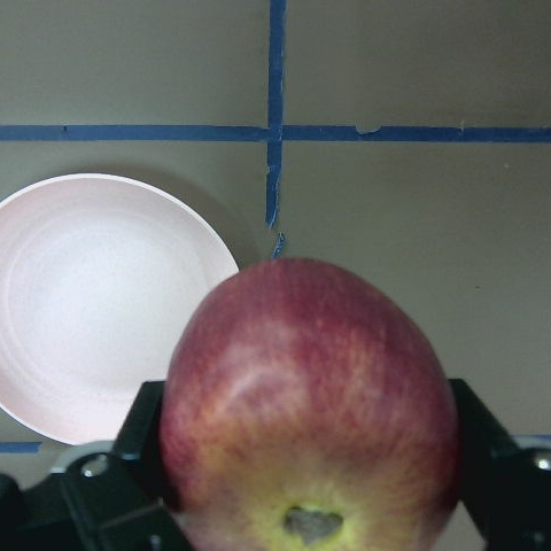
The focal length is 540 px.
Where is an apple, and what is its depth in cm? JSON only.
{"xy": [308, 421], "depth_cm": 10.4}
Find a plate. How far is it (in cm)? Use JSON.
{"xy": [82, 280], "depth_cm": 37.6}
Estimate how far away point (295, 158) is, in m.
0.362
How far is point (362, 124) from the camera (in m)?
0.357
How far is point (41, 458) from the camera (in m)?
0.421
